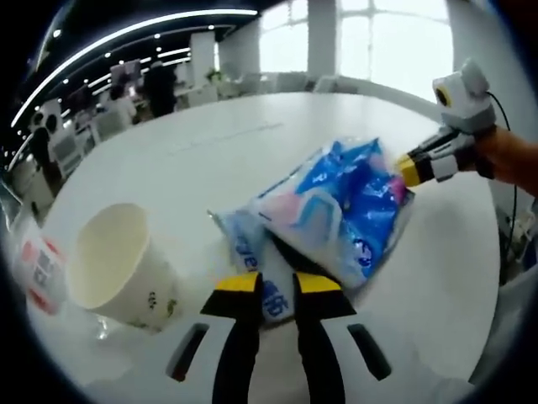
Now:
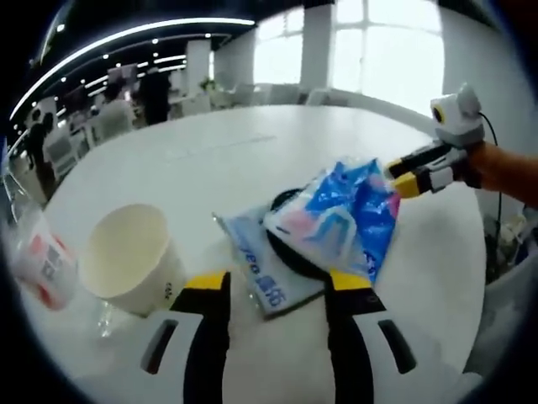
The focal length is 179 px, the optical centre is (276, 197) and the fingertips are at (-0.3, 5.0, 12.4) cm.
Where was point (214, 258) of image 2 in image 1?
[211, 260]
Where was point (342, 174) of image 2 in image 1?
[340, 154]
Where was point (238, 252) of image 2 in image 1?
[235, 252]
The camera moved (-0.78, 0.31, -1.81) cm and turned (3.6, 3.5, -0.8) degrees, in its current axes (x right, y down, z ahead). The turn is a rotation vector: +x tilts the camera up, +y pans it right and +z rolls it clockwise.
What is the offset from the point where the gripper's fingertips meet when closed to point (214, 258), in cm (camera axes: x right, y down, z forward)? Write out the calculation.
In image 1: (211, 260)
Lens distortion: small
With the camera's turn undone = (211, 260) rotated by (-3.6, -3.5, 0.8) degrees = (196, 274)
Shift in x = 196 − 214 = -18 px
Pixels from centre = 196 − 276 = -80 px
Depth = (focal length × move right − pixels from centre × move ahead) ÷ shift = (179 × (-0.78) − (-80) × (-1.81)) ÷ (-18) = (-139.62 − 144.8) ÷ (-18) = -284.42 ÷ (-18) = 15.8 cm
Right of the camera ≈ -5.9 cm
Down from the camera ≈ 5.9 cm
From the fingertips = (right, down, depth) − fingertips = (-5.9, 5.9, 15.8) − (-0.3, 5.0, 12.4) = (-5.6, 0.9, 3.4) cm
Would the fingertips close on that exact spot? no
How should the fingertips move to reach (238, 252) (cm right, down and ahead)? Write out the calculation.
In image 1: (235, 252)
Lens distortion: small
With the camera's turn undone = (235, 252) rotated by (-3.6, -3.5, 0.8) degrees = (221, 265)
Shift in x = 221 − 238 = -17 px
Pixels from centre = 221 − 276 = -55 px
Depth = (focal length × move right − pixels from centre × move ahead) ÷ shift = (179 × (-0.78) − (-55) × (-1.81)) ÷ (-17) = (-139.62 − 99.55) ÷ (-17) = -239.17 ÷ (-17) = 14.1 cm
Right of the camera ≈ -3.1 cm
Down from the camera ≈ 4.5 cm
From the fingertips = (right, down, depth) − fingertips = (-3.1, 4.5, 14.1) − (-0.3, 5.0, 12.4) = (-2.8, -0.5, 1.7) cm
Would the fingertips close on that exact spot? no
